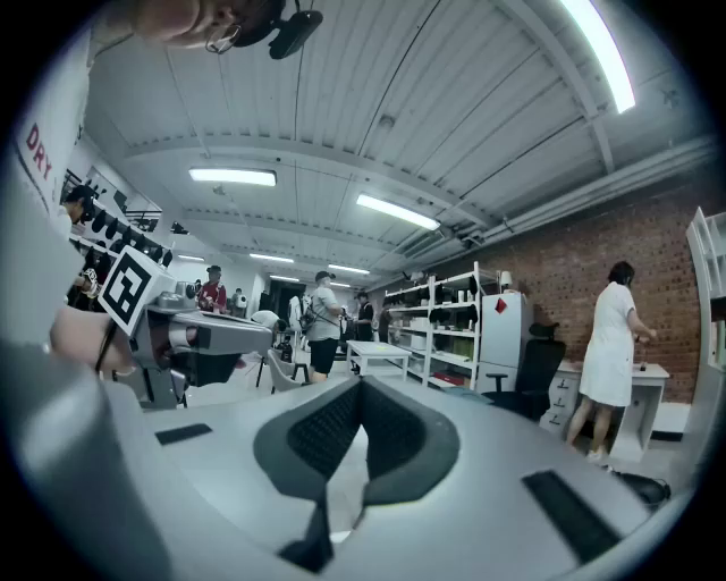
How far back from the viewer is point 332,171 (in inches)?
75.26

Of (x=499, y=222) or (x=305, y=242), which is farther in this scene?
(x=305, y=242)

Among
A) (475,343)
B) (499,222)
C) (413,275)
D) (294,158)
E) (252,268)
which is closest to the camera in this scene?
(294,158)

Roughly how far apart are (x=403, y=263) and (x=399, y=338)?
205.6 cm

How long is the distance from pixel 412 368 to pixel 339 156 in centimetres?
363.4

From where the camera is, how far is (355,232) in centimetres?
346.3

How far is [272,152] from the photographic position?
1392 mm

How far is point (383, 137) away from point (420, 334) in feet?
10.69

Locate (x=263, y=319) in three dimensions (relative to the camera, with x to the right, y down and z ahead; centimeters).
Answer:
(-213.7, 57.9, 322.5)

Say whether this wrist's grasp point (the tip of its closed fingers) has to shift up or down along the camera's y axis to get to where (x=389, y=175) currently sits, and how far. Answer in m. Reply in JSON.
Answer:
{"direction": "up", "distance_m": 1.416}

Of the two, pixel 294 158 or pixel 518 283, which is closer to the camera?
pixel 294 158

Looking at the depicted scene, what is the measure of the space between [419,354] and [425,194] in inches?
110.08

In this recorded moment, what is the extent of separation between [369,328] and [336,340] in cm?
135.0

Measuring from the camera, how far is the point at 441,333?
262.6 cm

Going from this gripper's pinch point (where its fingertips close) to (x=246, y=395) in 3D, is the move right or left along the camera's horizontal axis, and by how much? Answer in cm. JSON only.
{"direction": "left", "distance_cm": 144.2}

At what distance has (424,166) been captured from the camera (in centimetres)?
170.9

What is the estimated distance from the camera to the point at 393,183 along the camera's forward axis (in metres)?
1.83

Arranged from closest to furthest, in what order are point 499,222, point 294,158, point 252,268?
point 294,158 < point 499,222 < point 252,268

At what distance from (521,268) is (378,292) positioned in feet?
13.33

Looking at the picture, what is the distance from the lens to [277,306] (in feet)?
14.93

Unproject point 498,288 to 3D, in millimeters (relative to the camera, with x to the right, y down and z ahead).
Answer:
(2061, -46, 2268)

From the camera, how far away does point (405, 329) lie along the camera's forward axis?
3.69m

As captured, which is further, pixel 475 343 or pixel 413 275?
pixel 413 275

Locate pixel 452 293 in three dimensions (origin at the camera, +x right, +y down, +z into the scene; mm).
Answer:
(1459, 27, 2719)

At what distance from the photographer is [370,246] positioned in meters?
3.68

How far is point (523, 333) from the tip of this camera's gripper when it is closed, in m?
2.30

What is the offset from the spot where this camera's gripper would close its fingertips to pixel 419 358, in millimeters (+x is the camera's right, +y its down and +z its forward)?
(1031, 1230, 2991)
